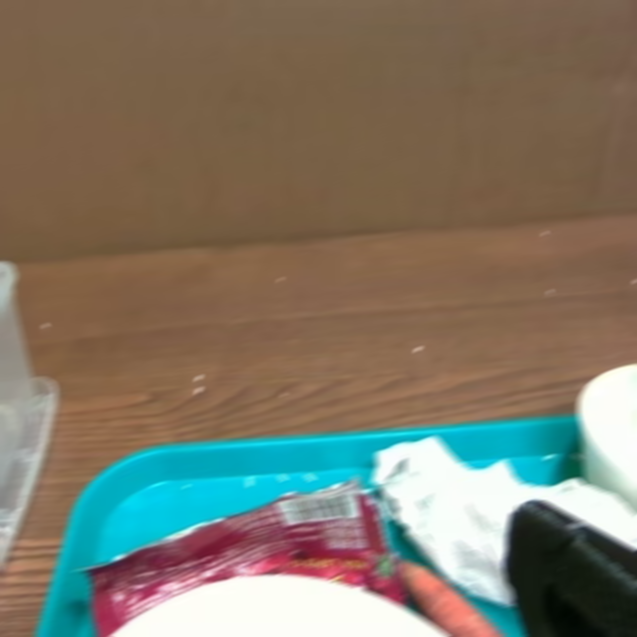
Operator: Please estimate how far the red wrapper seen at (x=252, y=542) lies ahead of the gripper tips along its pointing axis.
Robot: ~0.115 metres
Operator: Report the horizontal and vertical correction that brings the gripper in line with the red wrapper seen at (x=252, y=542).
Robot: right 0.008 metres, down 0.128 metres
